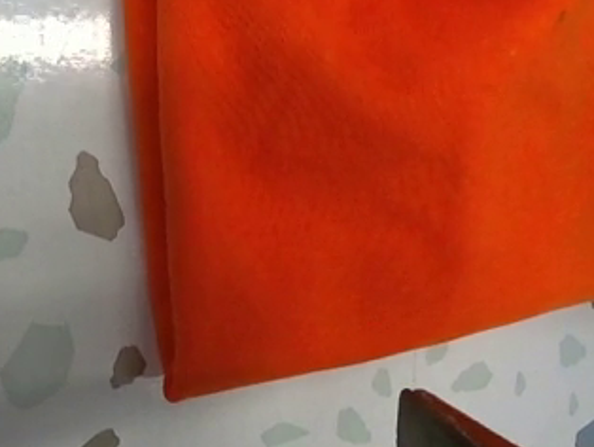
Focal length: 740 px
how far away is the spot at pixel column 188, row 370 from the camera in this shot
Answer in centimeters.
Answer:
16.7 cm
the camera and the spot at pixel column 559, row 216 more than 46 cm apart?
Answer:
No
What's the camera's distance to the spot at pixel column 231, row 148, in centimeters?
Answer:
16.4 cm
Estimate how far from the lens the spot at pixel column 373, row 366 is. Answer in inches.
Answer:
8.6 in
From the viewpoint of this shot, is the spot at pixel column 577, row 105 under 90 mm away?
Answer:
No
